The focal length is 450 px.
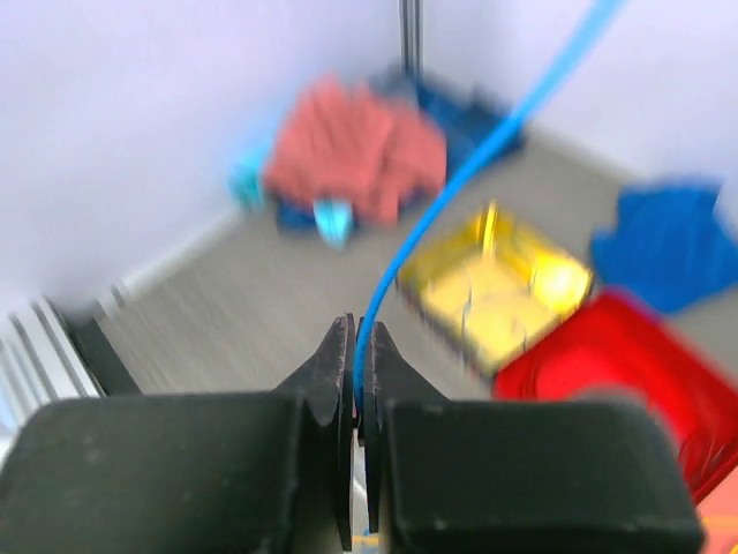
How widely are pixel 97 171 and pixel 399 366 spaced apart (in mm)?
616

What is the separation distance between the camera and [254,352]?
0.558 metres

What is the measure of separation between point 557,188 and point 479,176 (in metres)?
0.115

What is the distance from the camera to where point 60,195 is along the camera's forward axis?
562mm

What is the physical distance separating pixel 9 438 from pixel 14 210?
0.269 m

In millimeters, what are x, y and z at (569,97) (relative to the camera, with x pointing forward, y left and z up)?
(665, -294, 266)

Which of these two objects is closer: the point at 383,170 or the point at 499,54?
the point at 383,170

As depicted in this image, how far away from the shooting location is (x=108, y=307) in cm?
61.8

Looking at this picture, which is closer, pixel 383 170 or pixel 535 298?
pixel 535 298

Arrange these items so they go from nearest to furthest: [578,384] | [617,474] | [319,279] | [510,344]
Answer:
[617,474], [578,384], [510,344], [319,279]

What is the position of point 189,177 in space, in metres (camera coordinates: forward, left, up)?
(0.672, 0.271, 0.148)

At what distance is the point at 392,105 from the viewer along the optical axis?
0.633m

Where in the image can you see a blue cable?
(461, 173)

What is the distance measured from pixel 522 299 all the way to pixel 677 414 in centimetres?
19.9

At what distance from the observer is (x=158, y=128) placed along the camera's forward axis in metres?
0.598

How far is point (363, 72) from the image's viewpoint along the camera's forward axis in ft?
2.581

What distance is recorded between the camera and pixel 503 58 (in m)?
0.707

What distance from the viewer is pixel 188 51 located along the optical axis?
0.568 m
